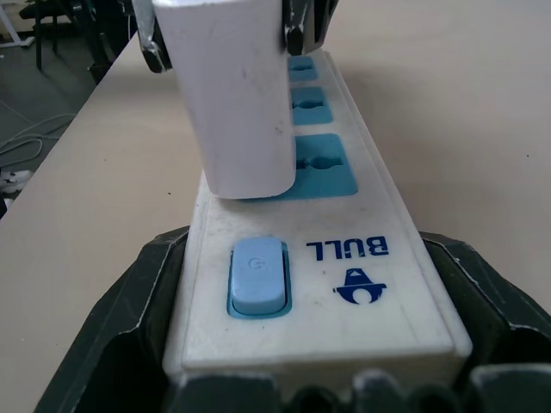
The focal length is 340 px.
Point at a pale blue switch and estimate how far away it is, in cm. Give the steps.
Location: (256, 286)
Opposite edges: (231, 276), (284, 276)
Apparent size = 284 - 231 = 53 px
Real size ≈ 1.1 cm
Distance from the camera = focal length × real size / apparent size = 340 × 1.1 / 53 = 7.1 cm
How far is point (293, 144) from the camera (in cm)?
8.0
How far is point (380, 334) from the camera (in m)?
0.062
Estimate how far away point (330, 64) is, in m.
0.163
